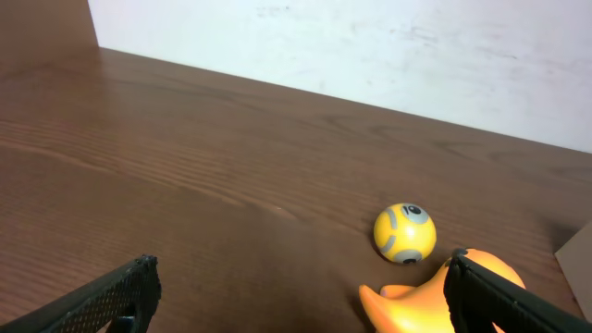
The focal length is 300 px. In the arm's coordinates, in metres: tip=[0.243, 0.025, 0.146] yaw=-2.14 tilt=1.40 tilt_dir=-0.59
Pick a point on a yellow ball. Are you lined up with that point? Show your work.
Yellow ball: pixel (404, 232)
Where the gripper would land if lowered straight down: below the picture
Gap right in the picture ≈ 0.115 m
Gap up in the picture ≈ 0.128 m
Picture right, in the arm's axes = (cos(yaw), sin(yaw)) = (cos(-2.14), sin(-2.14)) = (-0.539, -0.842)
Picture up, in the arm's axes = (-sin(yaw), cos(yaw)) = (0.842, -0.539)
Move = gap right × picture right + gap up × picture up = 0.115 × (-0.539, -0.842) + 0.128 × (0.842, -0.539) = (0.046, -0.166) m
Goal = tip + move = (0.243, 0.025) + (0.046, -0.166) = (0.289, -0.141) m
Length of the move = √(0.046² + (-0.166)²) = 0.172 m
Lined up (within 0.02 m)? 0.172 ≥ 0.02, so no
